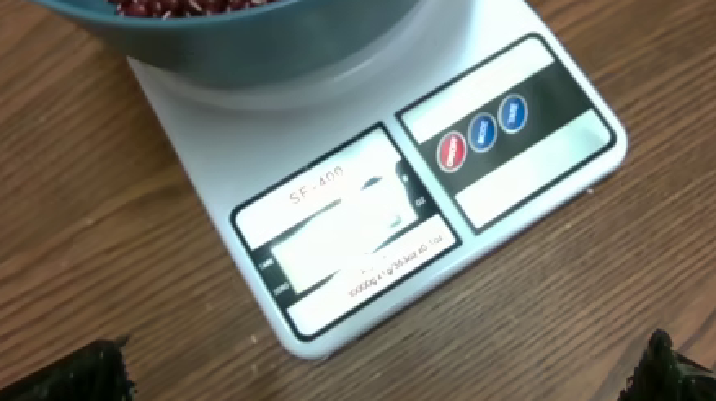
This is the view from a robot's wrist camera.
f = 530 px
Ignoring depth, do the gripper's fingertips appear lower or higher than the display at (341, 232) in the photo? Lower
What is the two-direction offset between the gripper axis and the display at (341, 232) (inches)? Left by 0.7 in, down by 1.1 in
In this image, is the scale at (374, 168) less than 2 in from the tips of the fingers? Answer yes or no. No
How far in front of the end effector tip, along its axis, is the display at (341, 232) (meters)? Roughly 0.096 m
